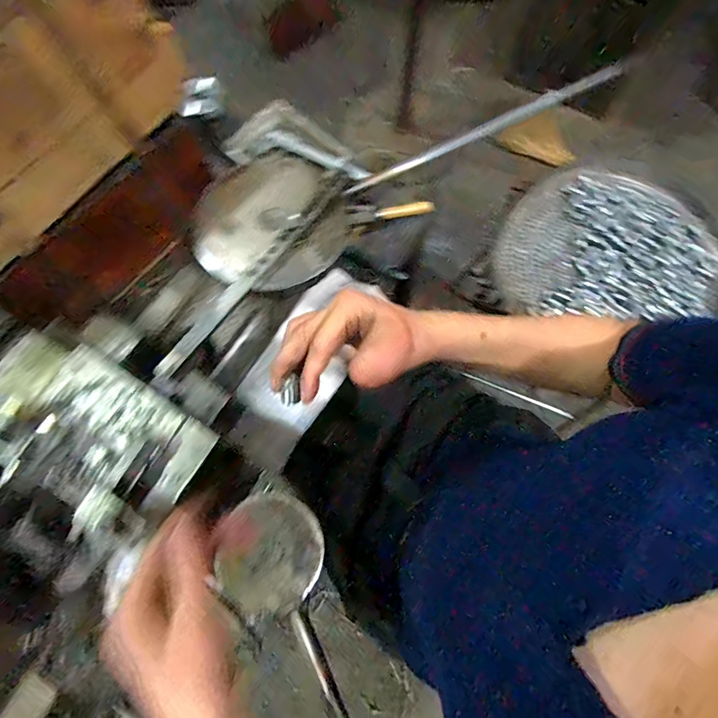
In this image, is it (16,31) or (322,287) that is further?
(322,287)

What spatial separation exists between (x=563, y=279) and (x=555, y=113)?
0.306m

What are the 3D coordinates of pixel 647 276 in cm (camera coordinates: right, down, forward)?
(47.9, -13.6, 67.0)

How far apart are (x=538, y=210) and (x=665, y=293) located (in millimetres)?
247

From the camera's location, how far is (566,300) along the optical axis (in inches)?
26.03

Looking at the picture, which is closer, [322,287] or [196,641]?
[196,641]

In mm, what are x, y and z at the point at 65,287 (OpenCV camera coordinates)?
(-358, -88, 492)

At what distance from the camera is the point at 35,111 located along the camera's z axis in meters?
0.417

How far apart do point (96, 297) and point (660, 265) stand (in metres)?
0.856

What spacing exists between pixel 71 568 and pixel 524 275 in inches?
29.72

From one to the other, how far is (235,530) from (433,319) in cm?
26.5

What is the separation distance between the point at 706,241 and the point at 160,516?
36.22 inches

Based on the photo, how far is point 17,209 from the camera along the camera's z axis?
447 mm

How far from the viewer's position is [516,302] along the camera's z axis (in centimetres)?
69.1

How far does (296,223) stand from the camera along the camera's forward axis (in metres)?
0.500

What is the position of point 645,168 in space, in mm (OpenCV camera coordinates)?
(523, -348, 738)

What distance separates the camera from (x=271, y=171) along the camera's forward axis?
1.741 feet

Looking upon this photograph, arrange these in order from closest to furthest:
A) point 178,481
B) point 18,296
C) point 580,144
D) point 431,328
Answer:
1. point 431,328
2. point 178,481
3. point 18,296
4. point 580,144

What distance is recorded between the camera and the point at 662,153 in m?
0.696

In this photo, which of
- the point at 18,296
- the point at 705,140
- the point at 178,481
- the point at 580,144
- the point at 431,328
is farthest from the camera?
the point at 580,144

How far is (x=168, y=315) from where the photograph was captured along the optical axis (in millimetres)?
504

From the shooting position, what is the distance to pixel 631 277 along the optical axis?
2.203 feet
